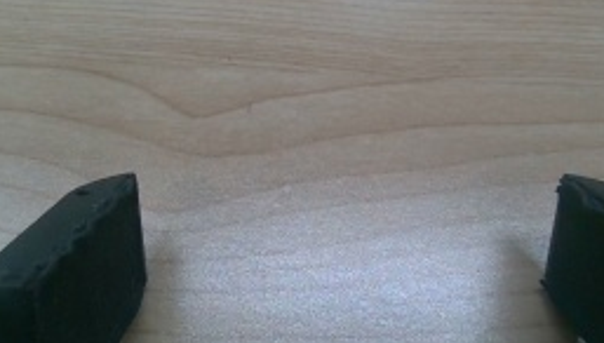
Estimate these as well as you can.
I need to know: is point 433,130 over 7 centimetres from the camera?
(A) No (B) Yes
B
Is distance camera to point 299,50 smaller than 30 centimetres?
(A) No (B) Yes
B
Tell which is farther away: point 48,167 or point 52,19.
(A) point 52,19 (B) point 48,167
A
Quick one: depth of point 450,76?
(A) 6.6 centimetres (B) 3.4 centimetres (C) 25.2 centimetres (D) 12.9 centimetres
D
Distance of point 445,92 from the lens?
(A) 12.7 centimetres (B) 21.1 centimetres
A
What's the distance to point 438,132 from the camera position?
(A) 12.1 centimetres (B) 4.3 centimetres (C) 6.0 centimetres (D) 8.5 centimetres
A
